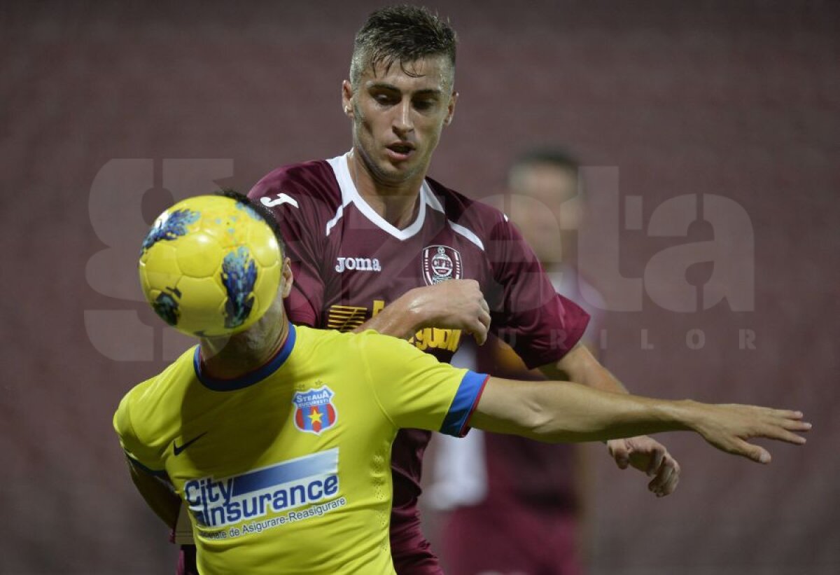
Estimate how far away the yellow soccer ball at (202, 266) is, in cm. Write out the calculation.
Opposite edges: (138, 265), (282, 265)
Actual span ≈ 24.1 cm
Span in pixels = 282 − 138 = 144 px
Focal length ≈ 8280 px
Distance from the camera = focal length × actual span / span in pixels = 8280 × 24.1 / 144 = 1385.8 cm
